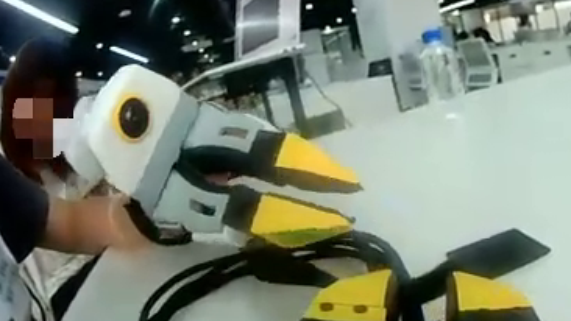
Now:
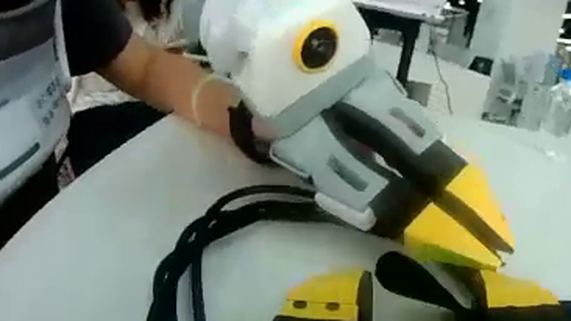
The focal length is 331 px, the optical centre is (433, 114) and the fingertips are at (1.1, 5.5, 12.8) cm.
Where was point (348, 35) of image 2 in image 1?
[152, 93]
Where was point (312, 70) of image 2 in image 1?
[140, 138]
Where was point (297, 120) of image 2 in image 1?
[156, 185]
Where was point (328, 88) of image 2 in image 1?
[164, 144]
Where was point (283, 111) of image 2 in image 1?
[139, 183]
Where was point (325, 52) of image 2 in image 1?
[140, 118]
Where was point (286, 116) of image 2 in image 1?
[145, 186]
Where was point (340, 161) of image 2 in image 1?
[197, 200]
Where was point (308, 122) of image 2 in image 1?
[166, 182]
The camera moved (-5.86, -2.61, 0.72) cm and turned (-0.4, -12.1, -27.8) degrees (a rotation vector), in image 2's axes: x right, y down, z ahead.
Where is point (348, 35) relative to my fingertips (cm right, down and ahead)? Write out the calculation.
In image 1: (152, 93)
Lens distortion: too large to triangulate
Estimated depth ~ 14.2 cm
Right of the camera ~ -3.8 cm
Down from the camera ~ -3.6 cm
From the fingertips = (right, down, depth) - fingertips = (-3.8, -3.6, 14.2) - (1.1, 5.5, 12.8) = (-4.9, -9.1, 1.4) cm
Would the fingertips close on that exact spot? no
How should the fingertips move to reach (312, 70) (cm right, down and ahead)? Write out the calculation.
In image 1: (140, 138)
Lens distortion: too large to triangulate
Estimated depth ~ 13.6 cm
Right of the camera ~ -5.2 cm
Down from the camera ~ -1.9 cm
From the fingertips = (right, down, depth) - fingertips = (-5.2, -1.9, 13.6) - (1.1, 5.5, 12.8) = (-6.3, -7.4, 0.8) cm
Would the fingertips close on that exact spot? no
